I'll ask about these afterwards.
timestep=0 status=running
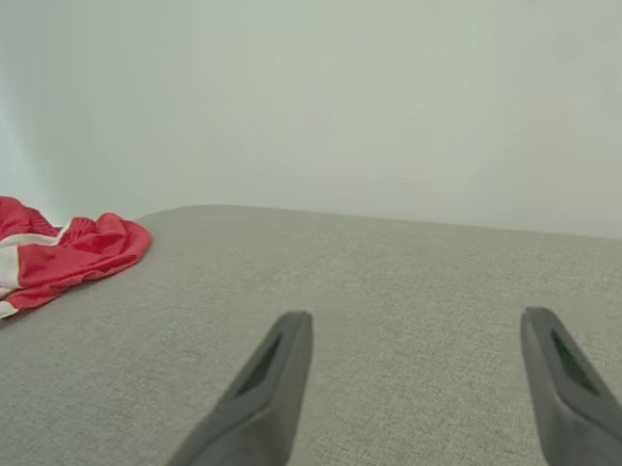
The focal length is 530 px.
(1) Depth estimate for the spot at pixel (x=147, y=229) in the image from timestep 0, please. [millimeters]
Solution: I'd estimate 611 millimeters.
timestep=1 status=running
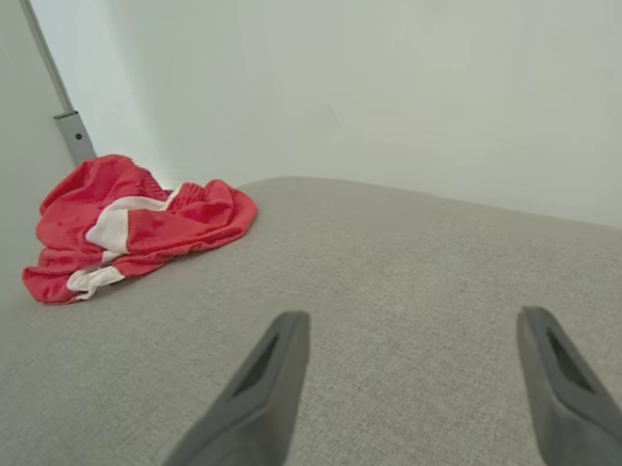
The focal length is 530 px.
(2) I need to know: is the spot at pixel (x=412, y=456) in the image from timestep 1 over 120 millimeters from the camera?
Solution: yep
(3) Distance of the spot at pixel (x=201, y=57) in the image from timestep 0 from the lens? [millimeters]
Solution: Estimated at 825 millimeters.
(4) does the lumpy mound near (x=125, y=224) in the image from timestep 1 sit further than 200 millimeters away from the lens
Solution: yep
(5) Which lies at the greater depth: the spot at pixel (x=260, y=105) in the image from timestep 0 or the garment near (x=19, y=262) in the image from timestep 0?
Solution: That's the spot at pixel (x=260, y=105) in the image from timestep 0.
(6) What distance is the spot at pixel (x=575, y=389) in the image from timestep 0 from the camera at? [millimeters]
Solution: 76 millimeters, roughly.
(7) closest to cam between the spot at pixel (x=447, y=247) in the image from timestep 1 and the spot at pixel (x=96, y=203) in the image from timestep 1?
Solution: I'd say the spot at pixel (x=447, y=247) in the image from timestep 1.
